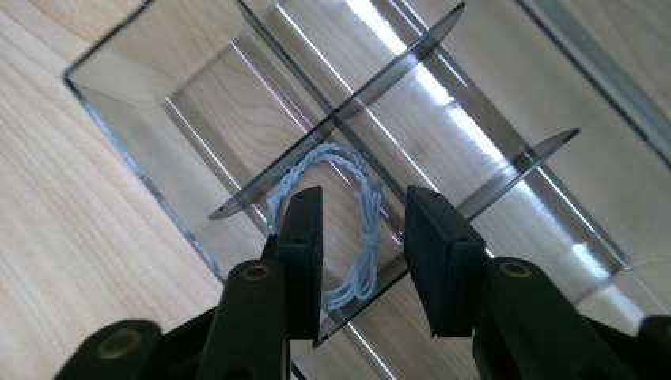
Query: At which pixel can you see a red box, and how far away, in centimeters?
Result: Red box not visible
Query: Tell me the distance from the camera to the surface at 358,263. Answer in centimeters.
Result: 14.5
